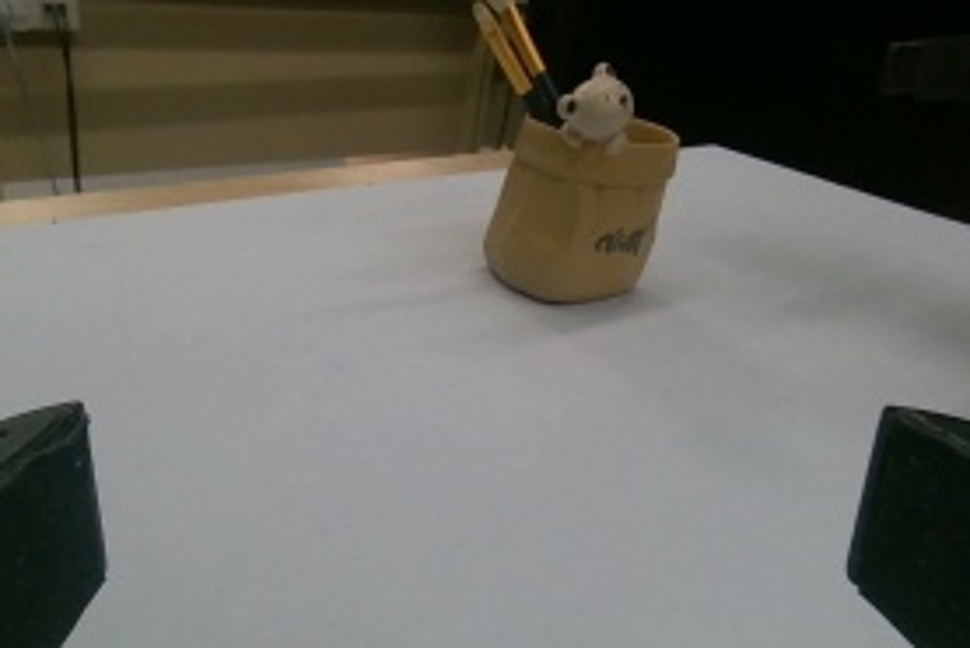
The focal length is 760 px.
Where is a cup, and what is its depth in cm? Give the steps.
Location: (572, 225)
Endpoints: (549, 299), (599, 146)
Apparent span = sqrt((599 - 549)^2 + (299 - 146)^2) = 161 px
True span: about 7.2 cm
Depth = focal length * true span / apparent span = 760 * 7.2 / 161 = 34.0 cm
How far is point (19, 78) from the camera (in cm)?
138.4
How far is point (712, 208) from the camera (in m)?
0.540
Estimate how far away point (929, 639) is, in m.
0.086
